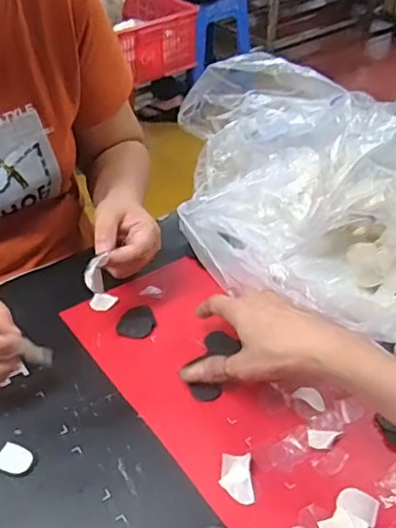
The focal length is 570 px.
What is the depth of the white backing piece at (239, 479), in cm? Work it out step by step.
Edges: (237, 455), (241, 505)
True size ≈ 3.9 cm
Size in pixels = √((241 − 237)² + (505 − 455)²) = 50 px
Depth = focal length × true size ÷ size in pixels = 570 × 3.9 ÷ 50 = 44.5 cm
